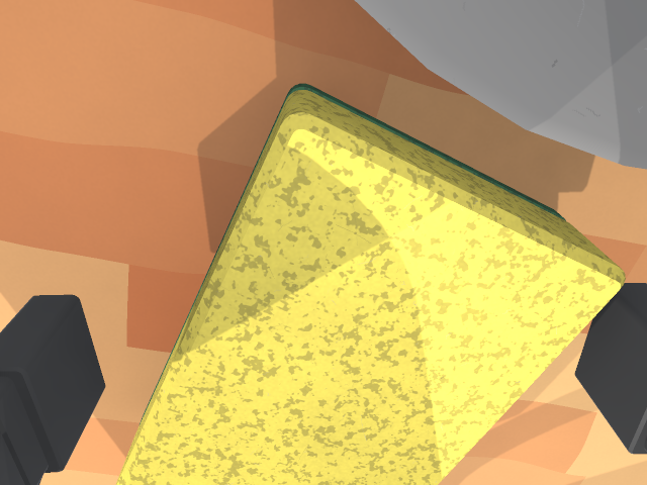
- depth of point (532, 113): 8 centimeters
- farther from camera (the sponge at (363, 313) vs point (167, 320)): Point (167, 320)
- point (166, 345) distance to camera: 13 centimeters
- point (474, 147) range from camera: 10 centimeters
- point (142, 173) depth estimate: 10 centimeters
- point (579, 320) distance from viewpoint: 9 centimeters
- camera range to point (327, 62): 9 centimeters
